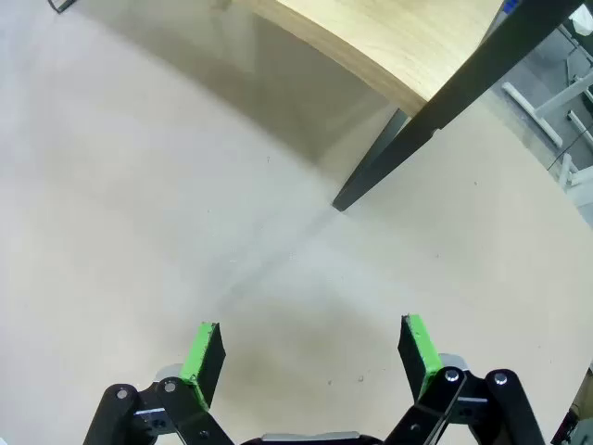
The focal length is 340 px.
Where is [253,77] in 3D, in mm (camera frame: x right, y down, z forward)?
(-39, -137, 280)

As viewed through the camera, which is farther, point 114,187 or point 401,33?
point 114,187

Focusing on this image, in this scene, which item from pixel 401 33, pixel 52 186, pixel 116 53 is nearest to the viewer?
pixel 401 33

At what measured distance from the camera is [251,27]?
0.948 feet

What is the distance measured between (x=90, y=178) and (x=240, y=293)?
0.164 metres

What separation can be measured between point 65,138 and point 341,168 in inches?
10.05

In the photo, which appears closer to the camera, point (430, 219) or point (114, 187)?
point (114, 187)

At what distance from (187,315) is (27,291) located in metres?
0.158

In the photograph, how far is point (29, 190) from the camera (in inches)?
9.38

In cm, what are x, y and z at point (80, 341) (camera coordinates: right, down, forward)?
(-18.1, 9.4, 22.7)

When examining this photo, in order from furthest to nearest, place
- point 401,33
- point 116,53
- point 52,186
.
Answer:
point 116,53
point 52,186
point 401,33

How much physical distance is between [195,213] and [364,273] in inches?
5.62

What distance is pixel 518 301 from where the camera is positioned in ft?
0.921

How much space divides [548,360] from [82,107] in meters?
0.553

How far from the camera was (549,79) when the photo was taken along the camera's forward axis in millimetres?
1474

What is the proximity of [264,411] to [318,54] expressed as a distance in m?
0.322

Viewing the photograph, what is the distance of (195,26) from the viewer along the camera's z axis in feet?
0.926

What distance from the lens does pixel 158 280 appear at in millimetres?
245

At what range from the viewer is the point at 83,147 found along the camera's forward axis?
251 mm

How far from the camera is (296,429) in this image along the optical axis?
24.0 centimetres

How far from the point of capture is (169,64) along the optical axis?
27.2cm

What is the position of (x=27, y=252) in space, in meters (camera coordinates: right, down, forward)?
(-0.242, 0.021, 0.231)

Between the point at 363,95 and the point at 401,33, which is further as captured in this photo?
the point at 363,95
